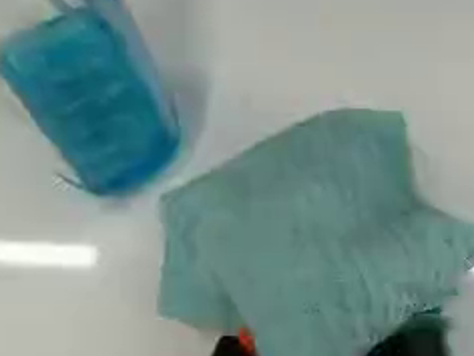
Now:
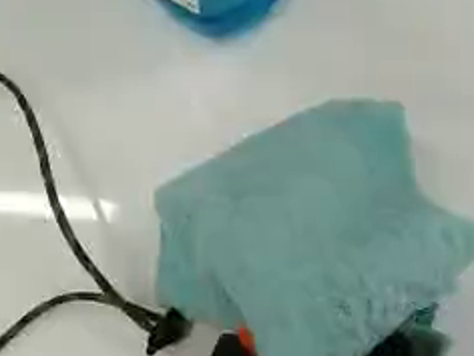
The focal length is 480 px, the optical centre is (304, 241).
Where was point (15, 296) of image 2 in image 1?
out of view
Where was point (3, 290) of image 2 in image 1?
out of view
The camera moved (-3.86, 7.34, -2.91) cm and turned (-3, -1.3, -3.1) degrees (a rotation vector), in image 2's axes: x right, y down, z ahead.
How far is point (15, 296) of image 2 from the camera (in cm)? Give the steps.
In image 1: out of view, so can't triangulate
Depth ≈ 21.8 cm
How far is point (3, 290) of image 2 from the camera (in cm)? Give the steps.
In image 1: out of view, so can't triangulate
Depth ≈ 21.9 cm
